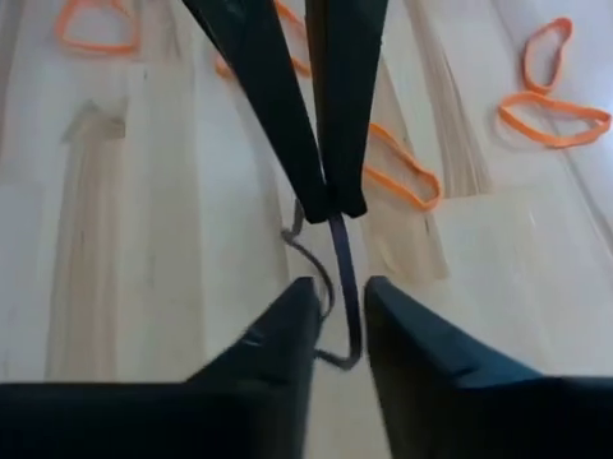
<question>So which is further, point (x=331, y=41) or point (x=110, y=179)?</question>
<answer>point (x=110, y=179)</answer>
<question>Give the 3D distance separating point (x=582, y=332) and point (x=204, y=211). I need it in inches.</question>
<answer>8.5</answer>
<question>From the camera, how far is point (x=204, y=211), in inches?</question>
<answer>9.4</answer>
<question>the camera and point (x=208, y=204) more than 15 in apart?</question>
<answer>Nope.</answer>
<question>how far away is point (x=208, y=204) from point (x=110, y=179)
I need it in inches.</question>
<answer>2.4</answer>
<question>Please tell me the depth of point (x=368, y=110) as seen from the camera. I need it in inches.</question>
<answer>3.3</answer>
<question>Could you tell me how far apart point (x=368, y=110) and point (x=331, y=41) really are, in inches?</question>
<answer>0.6</answer>
